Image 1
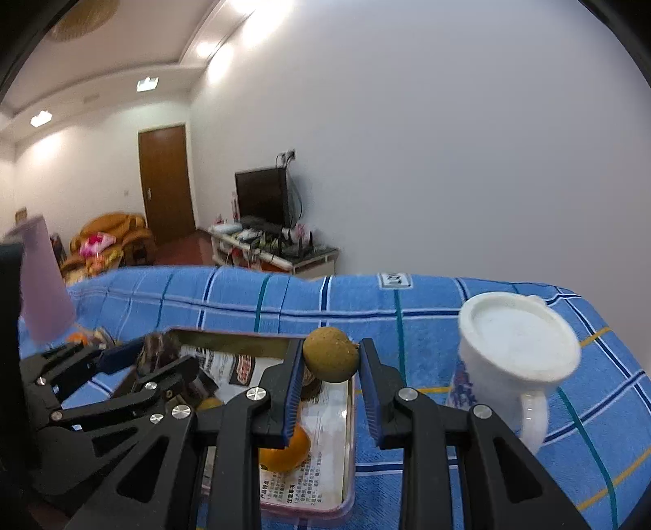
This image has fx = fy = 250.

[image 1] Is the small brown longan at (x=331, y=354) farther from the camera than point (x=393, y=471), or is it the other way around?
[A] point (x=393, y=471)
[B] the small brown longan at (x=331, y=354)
A

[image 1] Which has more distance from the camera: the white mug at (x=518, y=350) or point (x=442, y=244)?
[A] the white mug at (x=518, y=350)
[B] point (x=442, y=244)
B

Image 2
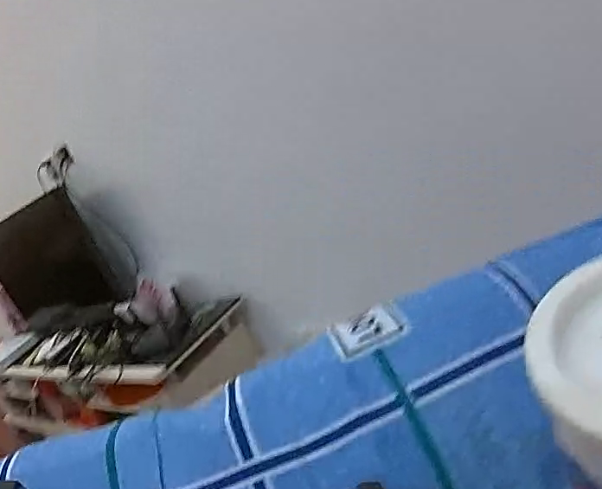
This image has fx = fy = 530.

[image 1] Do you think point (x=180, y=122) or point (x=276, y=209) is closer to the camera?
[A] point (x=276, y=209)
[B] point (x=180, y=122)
A

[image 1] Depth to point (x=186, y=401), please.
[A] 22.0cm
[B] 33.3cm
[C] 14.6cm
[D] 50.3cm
C

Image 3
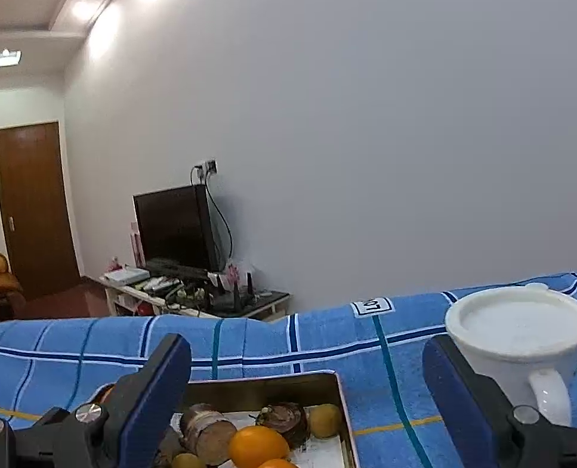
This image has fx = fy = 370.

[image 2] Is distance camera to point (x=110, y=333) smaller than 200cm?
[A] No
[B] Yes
B

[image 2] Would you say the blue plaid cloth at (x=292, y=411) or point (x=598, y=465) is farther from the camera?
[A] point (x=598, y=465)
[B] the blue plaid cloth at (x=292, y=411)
B

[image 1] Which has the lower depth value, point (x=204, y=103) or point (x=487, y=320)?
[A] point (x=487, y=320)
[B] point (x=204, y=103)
A

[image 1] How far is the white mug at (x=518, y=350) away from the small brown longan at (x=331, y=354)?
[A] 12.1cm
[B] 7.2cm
A

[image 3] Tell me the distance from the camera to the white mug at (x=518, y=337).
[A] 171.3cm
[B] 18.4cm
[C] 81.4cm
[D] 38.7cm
B

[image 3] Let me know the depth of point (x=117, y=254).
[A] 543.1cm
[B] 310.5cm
B

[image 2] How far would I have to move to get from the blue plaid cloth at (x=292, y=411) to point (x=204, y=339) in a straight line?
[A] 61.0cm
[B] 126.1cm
B

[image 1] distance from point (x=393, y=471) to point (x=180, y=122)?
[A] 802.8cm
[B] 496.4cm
B

